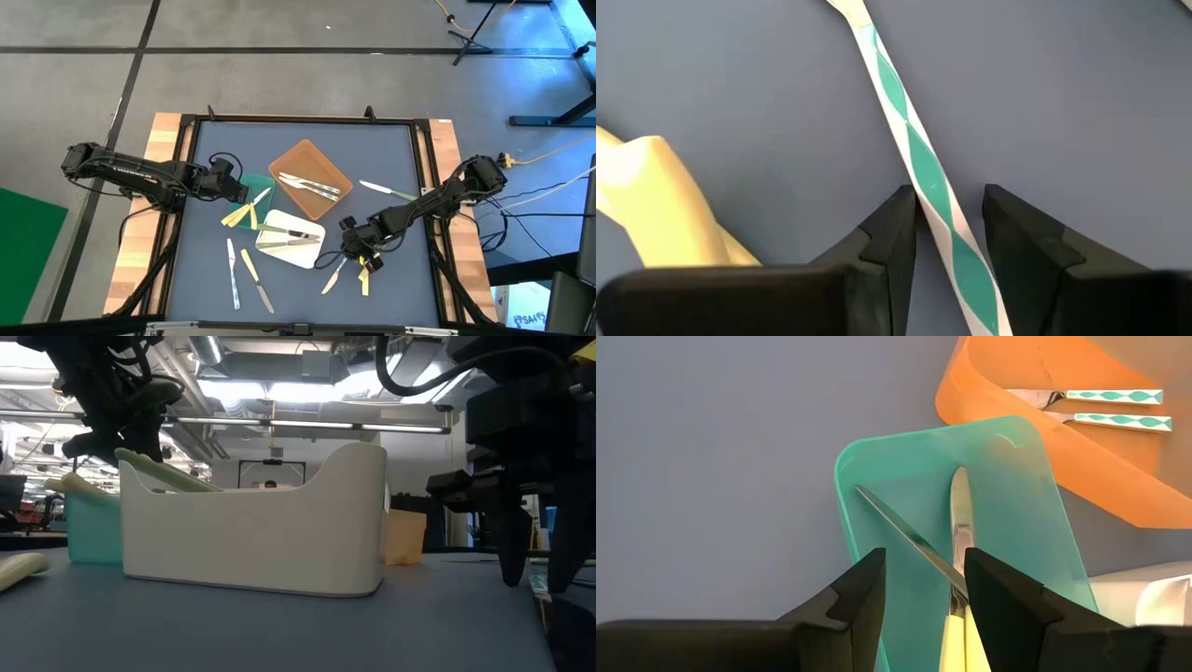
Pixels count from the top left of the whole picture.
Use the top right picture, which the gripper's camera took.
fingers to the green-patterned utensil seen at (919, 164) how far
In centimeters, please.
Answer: 1.9
